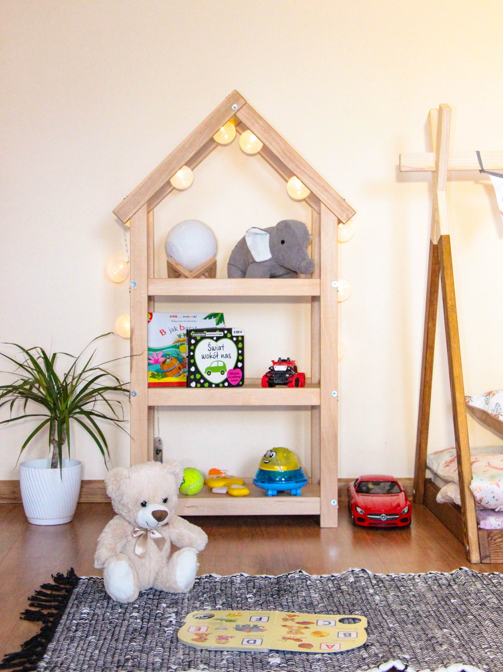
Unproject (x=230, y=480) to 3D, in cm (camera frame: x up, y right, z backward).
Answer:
(-51, -7, -214)

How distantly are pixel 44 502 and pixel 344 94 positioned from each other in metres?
1.84

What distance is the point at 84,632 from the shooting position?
1254 millimetres

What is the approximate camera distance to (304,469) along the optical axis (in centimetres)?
232

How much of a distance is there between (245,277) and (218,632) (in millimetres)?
1196

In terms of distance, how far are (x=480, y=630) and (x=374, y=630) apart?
223mm

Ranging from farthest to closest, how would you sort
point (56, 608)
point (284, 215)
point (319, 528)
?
point (284, 215) → point (319, 528) → point (56, 608)

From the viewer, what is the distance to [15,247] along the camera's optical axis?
2272 mm

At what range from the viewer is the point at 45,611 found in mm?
1360

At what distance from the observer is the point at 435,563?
1.65 m

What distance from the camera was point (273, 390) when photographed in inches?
77.3

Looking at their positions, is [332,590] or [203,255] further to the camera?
[203,255]

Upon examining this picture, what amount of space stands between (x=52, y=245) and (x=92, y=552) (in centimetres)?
115

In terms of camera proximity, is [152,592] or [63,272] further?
[63,272]

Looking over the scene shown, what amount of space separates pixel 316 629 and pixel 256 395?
834 mm

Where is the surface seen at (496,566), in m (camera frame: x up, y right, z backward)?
(-0.62, 0.66, -1.62)

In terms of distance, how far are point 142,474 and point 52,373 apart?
712 millimetres

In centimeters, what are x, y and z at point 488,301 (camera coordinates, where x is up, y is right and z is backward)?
(13, 93, -234)

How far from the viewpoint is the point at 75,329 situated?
229 centimetres

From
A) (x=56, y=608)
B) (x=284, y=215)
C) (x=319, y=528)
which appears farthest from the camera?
(x=284, y=215)

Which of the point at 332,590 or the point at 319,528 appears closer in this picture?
the point at 332,590

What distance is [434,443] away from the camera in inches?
92.1

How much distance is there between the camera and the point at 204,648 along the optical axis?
3.90 feet
